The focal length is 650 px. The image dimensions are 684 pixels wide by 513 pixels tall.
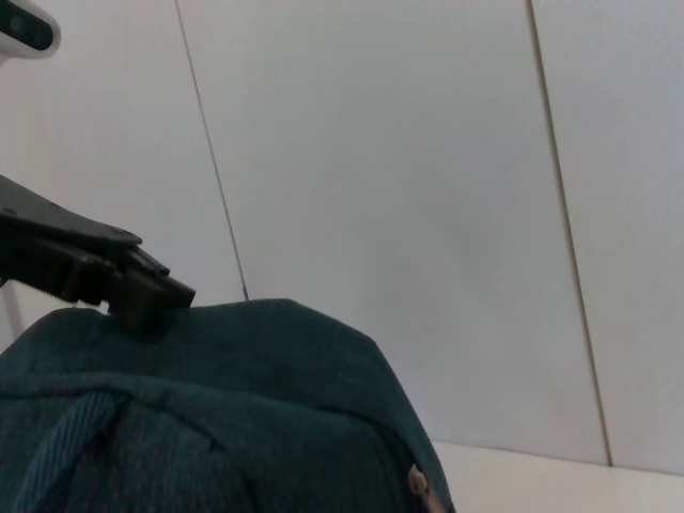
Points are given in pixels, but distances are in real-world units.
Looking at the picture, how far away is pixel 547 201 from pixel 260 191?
330 mm

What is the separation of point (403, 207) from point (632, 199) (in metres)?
0.191

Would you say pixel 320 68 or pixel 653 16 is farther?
pixel 320 68

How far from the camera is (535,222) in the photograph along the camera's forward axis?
0.445 meters

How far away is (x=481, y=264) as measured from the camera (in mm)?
491

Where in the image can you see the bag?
(214,412)

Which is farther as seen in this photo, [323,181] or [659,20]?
[323,181]

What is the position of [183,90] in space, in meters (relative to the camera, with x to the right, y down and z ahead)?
(-0.187, -0.189, 0.732)

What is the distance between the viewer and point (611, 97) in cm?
38.3

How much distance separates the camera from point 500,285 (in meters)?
0.483

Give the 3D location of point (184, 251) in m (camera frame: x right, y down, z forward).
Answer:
(-0.206, -0.008, 0.810)

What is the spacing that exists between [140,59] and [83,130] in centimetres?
19.2

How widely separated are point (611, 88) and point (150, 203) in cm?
61.5

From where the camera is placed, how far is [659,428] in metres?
0.430

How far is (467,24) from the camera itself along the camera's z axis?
0.447 metres

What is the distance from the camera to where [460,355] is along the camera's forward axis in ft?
1.744

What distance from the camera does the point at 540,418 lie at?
1.609 feet
